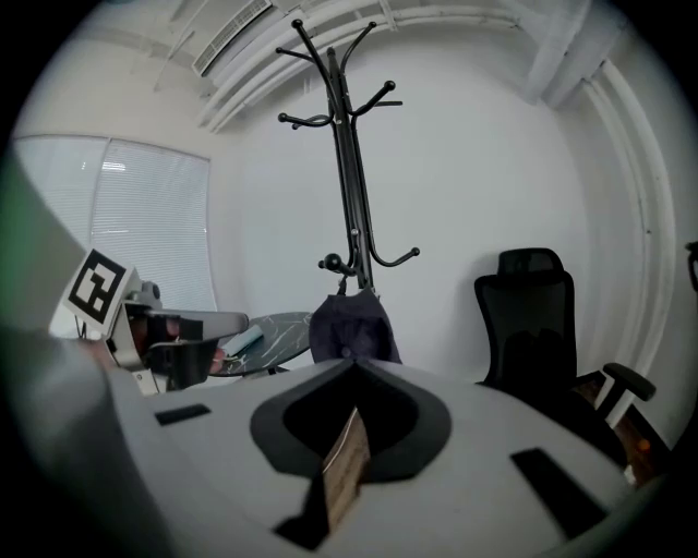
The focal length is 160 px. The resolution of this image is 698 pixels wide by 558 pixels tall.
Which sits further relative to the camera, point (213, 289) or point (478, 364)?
point (213, 289)

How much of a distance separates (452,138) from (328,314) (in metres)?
1.100

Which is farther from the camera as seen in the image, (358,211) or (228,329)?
(358,211)

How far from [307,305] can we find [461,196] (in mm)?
1189

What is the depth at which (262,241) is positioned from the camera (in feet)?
4.203

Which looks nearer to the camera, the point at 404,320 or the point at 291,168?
the point at 404,320

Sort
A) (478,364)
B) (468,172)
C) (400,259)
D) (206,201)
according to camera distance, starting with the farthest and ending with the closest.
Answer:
(206,201)
(478,364)
(468,172)
(400,259)

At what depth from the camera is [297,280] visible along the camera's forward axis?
3.876 feet

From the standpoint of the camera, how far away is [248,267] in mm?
1390

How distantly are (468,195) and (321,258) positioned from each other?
94.0cm

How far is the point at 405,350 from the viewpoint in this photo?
3.042 feet

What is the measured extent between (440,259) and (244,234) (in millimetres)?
1600

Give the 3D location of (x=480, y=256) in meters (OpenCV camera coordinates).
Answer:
(0.656, -0.101, 0.713)

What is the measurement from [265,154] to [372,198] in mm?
1185

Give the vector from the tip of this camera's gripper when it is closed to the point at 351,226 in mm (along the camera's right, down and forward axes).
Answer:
(7, -145, 187)

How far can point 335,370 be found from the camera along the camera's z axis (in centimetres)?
8.7

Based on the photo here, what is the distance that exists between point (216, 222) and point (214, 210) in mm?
135

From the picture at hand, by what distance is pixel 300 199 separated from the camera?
1096 mm

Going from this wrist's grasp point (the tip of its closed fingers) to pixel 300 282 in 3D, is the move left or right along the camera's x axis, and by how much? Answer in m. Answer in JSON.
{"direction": "left", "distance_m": 0.367}

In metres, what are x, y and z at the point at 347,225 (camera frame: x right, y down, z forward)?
(-0.008, -0.097, 0.302)

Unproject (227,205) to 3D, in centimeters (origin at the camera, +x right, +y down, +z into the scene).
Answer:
(-128.2, -73.3, 138.5)

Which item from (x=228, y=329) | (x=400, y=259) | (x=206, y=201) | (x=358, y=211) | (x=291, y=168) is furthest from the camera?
(x=206, y=201)

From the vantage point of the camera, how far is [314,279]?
3.669 feet

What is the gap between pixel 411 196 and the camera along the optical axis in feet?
2.655

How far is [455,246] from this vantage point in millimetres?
759

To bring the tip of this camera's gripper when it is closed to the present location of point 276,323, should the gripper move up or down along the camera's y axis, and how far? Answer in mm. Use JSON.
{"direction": "down", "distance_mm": 254}

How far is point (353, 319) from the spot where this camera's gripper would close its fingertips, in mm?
128
